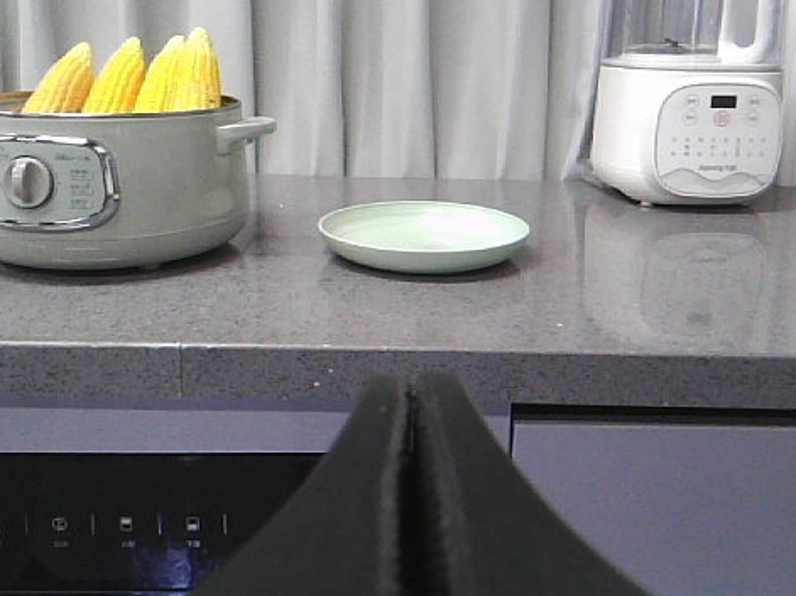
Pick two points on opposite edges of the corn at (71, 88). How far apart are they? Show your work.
Physical size ≈ 4.5 cm
Opposite edges: (46, 71), (85, 98)
Apparent size = √((85 − 46)² + (98 − 71)²) = 47 px
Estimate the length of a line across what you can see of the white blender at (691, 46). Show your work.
Physical size ≈ 22.9 cm
Opposite edges: (604, 41), (779, 51)
Apparent size = √((779 − 604)² + (51 − 41)²) = 175 px
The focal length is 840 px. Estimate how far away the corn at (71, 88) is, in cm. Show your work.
Depth = focal length × physical size / apparent size = 840 × 4.5 / 47 = 80.4 cm
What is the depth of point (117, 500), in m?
0.606
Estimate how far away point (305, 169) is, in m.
1.190
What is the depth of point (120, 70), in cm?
83.0
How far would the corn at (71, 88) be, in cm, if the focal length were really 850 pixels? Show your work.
Depth = focal length × physical size / apparent size = 850 × 4.5 / 47 = 81.4 cm
